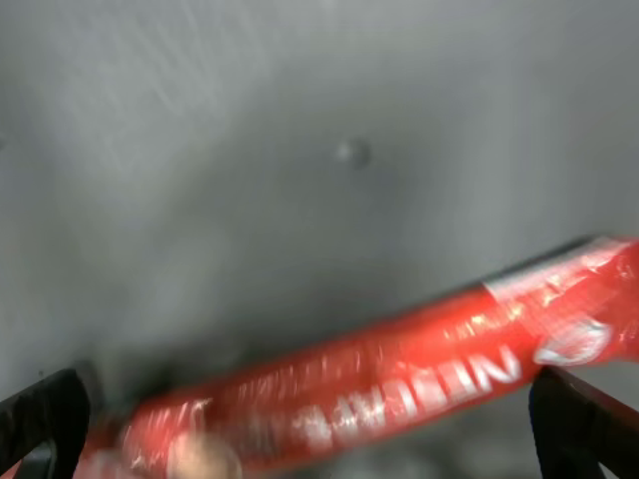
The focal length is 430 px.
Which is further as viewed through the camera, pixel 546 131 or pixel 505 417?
pixel 505 417

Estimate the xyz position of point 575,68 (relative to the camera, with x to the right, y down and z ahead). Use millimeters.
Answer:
(49, -32, 82)

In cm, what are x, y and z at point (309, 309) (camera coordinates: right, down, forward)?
(-0.2, 1.6, 10.2)

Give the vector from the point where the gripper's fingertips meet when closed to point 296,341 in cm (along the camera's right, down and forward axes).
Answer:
(-0.3, -0.9, 0.9)

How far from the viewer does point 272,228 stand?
96 mm

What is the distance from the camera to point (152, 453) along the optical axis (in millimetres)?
98

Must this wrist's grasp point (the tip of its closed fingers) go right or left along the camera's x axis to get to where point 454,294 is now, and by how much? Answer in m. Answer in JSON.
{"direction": "right", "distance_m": 0.033}

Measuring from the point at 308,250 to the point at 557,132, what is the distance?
56 mm

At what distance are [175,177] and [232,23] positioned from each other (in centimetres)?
3.4

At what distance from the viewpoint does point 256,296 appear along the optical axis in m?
0.10

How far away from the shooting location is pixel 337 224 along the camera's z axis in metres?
0.10

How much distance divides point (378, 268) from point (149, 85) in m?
0.06

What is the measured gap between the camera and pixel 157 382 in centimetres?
11.0

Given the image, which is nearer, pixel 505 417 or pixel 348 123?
pixel 348 123

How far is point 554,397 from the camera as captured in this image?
0.09m

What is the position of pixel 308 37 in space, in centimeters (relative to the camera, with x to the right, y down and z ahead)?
(-0.2, -3.9, 8.3)

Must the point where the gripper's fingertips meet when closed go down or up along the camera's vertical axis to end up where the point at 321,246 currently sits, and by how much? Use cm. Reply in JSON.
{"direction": "up", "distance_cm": 3.2}

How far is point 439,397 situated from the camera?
0.09m

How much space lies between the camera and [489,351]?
0.09 m

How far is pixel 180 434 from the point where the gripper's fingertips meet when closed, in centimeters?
3.1

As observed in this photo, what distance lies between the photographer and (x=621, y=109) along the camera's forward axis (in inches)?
3.33

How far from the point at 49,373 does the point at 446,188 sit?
0.11 metres

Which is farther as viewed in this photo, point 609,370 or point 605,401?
point 609,370

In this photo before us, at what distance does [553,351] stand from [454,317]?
2.2cm

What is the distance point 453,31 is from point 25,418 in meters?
0.10
